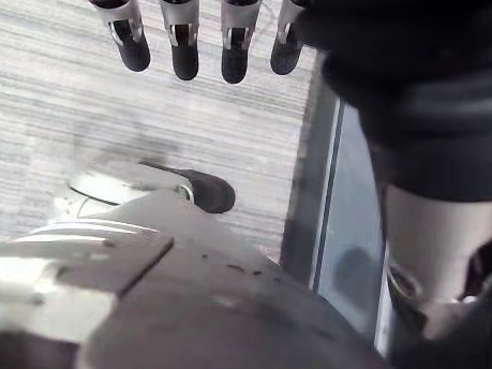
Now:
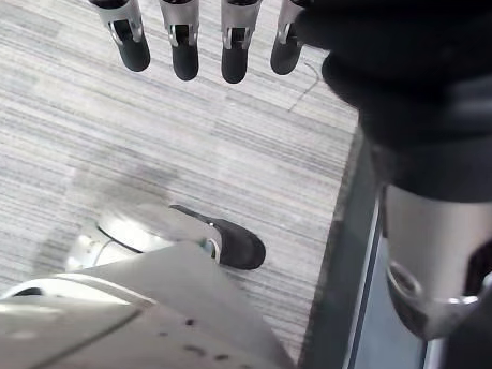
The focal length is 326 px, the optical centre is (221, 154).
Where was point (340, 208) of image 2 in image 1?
[303, 146]
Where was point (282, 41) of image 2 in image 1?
on the gripper
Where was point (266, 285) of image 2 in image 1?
[239, 225]
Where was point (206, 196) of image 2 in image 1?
[172, 149]
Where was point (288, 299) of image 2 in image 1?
[260, 235]
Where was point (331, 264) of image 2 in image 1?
[298, 198]
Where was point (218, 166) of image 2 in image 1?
[180, 119]
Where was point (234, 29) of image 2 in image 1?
on the gripper
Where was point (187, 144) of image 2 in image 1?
[146, 99]
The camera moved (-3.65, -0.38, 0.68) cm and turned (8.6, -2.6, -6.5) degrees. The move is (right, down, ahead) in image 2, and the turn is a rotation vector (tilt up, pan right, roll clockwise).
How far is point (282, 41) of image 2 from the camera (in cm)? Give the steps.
Match in image 1: it moves with the camera, so can't triangulate
Depth by eye ≈ 15.5 cm
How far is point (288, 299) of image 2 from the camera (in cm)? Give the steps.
Match in image 1: (260, 235)
Lens distortion: small
With the camera's turn undone = (260, 235) rotated by (-8.6, 2.6, 6.5) degrees = (265, 295)
Disparity in x = 265 - 288 = -23 px
Pixels from centre = 265 - 221 = 44 px
Depth = (focal length · move right - pixels from centre · move ahead) / disparity = (326 · (-3.65) - 44 · 0.68) / (-23) = (-1189.9 - 29.92) / (-23) = -1219.82 / (-23) = 53.0 cm
